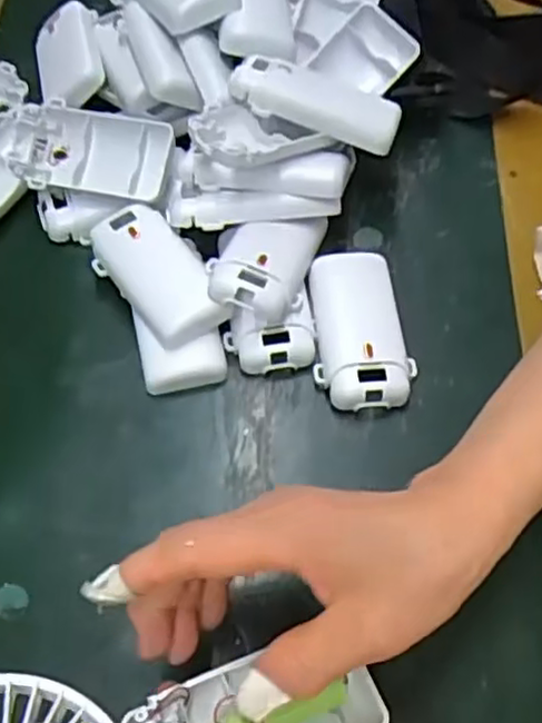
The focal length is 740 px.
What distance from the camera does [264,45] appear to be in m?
0.444

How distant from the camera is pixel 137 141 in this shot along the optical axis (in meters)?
0.438

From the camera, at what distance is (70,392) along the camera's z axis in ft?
1.282

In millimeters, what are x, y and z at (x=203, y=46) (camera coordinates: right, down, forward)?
(-40, -175, 451)

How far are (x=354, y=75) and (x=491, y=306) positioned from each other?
15.5cm

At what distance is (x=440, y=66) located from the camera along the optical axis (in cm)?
50.3

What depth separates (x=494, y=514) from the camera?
0.851ft

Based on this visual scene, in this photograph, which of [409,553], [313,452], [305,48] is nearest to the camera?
[409,553]

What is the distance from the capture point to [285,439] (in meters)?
0.369

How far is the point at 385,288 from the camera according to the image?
16.07 inches

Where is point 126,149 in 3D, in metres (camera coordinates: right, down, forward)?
(-0.083, -0.117, 0.439)

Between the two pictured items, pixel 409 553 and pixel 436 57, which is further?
pixel 436 57

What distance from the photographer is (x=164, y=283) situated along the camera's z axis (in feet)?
1.293

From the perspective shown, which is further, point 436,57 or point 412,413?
point 436,57

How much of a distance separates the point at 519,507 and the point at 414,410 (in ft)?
0.373

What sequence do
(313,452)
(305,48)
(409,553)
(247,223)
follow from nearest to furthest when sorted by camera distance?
(409,553)
(313,452)
(247,223)
(305,48)

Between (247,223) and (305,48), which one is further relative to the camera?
(305,48)

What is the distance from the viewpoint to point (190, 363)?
38.5cm

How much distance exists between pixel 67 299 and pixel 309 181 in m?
0.148

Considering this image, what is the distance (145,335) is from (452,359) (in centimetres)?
16.2

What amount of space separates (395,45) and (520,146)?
0.097m

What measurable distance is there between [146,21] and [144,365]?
215 mm

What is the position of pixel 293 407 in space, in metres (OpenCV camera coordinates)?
(0.011, 0.026, 0.379)
